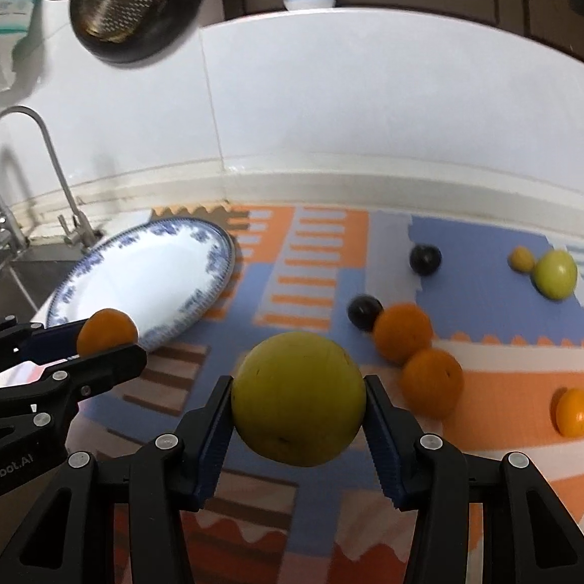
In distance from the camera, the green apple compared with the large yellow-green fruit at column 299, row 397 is farther.
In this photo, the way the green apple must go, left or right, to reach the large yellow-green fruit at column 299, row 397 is left.
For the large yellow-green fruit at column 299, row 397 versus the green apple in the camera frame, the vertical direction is down.
